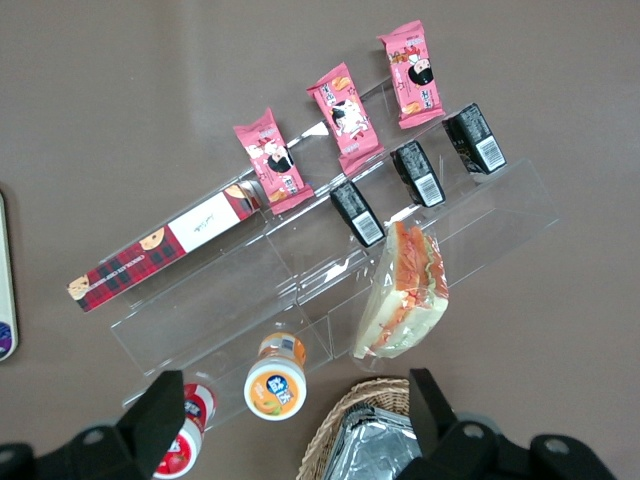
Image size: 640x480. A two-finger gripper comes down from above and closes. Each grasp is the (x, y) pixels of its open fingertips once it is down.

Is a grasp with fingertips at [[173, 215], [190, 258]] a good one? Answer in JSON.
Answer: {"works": true}

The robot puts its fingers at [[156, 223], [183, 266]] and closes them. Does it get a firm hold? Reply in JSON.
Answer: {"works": true}

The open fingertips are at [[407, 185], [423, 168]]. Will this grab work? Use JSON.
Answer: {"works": false, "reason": "too_narrow"}

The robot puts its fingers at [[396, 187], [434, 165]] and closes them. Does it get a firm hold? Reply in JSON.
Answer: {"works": true}

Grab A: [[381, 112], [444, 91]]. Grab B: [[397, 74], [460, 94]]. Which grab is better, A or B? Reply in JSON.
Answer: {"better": "A", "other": "finger_hits_object"}

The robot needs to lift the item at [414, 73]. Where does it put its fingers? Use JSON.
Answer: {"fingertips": [[376, 72], [438, 90]]}

